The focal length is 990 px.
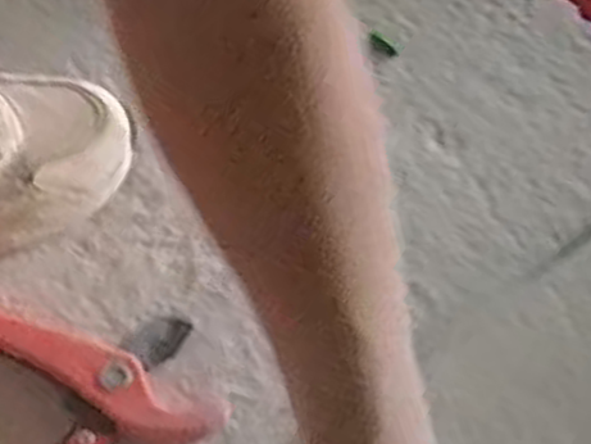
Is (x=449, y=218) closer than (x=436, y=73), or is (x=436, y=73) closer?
(x=449, y=218)

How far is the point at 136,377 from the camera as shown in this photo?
0.505 m

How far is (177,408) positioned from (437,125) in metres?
0.254

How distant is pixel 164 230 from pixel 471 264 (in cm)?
17.8

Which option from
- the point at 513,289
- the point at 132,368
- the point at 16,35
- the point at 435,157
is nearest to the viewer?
the point at 132,368

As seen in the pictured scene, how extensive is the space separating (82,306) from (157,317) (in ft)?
0.147

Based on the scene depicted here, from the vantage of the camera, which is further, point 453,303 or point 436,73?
point 436,73

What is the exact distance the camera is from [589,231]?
23.07 inches

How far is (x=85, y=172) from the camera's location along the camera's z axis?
56.3 cm

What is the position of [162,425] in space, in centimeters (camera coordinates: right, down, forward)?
(-6.7, 10.2, 49.0)

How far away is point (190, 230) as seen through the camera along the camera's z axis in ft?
1.936

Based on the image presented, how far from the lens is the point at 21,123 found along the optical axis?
1.821 feet

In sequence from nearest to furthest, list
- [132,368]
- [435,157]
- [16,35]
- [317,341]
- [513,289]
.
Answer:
[317,341]
[132,368]
[513,289]
[435,157]
[16,35]

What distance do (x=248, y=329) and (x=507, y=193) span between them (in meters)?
0.180

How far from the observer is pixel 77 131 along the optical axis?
56.4 cm

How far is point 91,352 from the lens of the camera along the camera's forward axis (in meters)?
0.512

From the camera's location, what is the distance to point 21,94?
1.861 ft

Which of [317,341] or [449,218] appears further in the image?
[449,218]

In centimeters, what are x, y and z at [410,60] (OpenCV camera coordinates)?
(7.5, -10.6, 67.0)

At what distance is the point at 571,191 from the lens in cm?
60.4

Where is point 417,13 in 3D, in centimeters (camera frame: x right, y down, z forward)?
(8.3, -14.4, 70.5)

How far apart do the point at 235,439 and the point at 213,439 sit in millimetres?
14

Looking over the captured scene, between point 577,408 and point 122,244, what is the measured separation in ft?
0.873
